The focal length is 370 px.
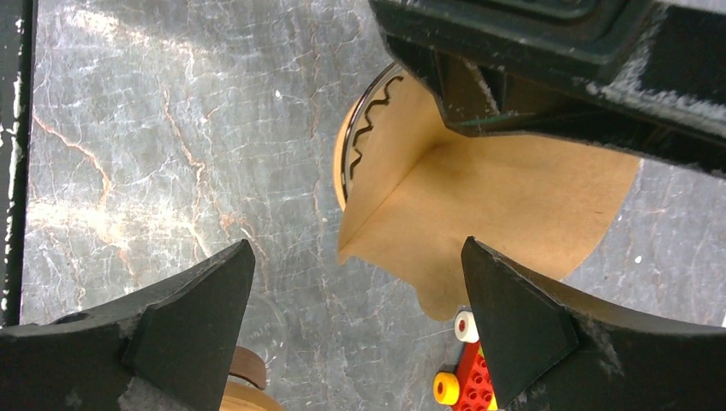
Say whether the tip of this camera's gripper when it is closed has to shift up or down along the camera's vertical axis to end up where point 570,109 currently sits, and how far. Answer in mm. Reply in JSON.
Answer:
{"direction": "up", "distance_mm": 42}

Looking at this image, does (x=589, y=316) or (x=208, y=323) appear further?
(x=208, y=323)

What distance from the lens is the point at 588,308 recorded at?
3.14 inches

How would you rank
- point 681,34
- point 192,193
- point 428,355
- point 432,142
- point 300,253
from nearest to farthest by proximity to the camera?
point 681,34 → point 432,142 → point 192,193 → point 300,253 → point 428,355

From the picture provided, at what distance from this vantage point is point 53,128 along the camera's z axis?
0.256 meters

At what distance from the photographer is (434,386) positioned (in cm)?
35.3

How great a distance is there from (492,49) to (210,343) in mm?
105

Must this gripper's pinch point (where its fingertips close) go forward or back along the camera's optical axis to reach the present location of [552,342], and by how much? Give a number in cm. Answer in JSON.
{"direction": "back", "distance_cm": 6.9}

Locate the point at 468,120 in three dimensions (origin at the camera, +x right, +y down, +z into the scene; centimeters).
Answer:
(3.8, -3.1, 13.1)

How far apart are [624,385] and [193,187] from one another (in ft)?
0.932

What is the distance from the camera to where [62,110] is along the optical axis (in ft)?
0.836

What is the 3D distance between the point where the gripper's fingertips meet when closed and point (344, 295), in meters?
0.185

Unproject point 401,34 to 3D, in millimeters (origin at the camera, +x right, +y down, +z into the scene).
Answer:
(9, -37, 79)

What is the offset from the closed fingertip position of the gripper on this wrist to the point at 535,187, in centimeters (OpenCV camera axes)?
(7.6, -2.5, 0.7)

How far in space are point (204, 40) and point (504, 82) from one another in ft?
0.795

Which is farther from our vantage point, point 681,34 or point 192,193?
point 192,193

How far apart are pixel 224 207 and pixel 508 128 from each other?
231mm

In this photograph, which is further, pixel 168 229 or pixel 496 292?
pixel 168 229

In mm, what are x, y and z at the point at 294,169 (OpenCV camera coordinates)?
(-53, -30, 296)

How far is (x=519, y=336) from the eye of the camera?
0.319 feet

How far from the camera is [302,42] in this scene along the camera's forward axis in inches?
11.10

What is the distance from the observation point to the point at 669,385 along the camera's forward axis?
54 mm

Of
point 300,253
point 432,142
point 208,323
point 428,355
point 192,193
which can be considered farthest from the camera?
point 428,355

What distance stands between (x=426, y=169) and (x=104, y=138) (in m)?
0.233

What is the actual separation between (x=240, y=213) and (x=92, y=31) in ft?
0.522

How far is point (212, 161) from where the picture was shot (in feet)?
0.925

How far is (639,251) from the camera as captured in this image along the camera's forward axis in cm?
38.8
